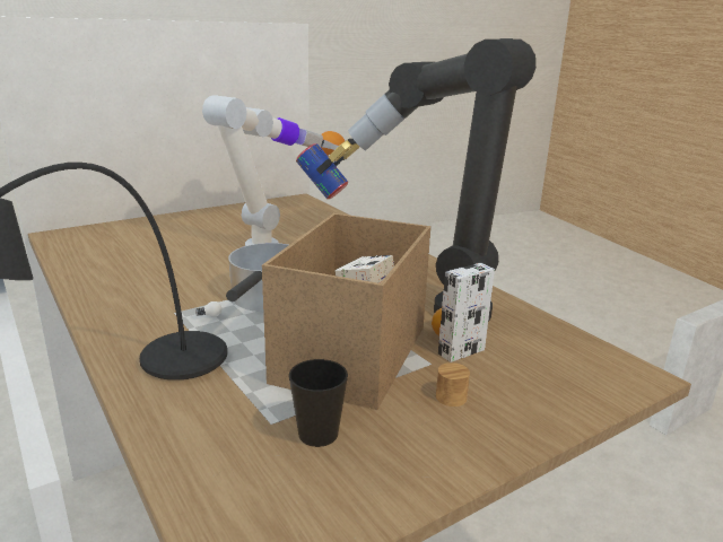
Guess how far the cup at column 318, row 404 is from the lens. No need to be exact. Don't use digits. eighty-four centimetres
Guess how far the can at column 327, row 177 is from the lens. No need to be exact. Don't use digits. one hundred thirty-eight centimetres
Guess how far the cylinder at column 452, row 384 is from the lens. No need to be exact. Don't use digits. ninety-seven centimetres
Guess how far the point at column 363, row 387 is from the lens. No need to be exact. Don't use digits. ninety-six centimetres
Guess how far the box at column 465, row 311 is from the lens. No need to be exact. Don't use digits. one hundred eight centimetres
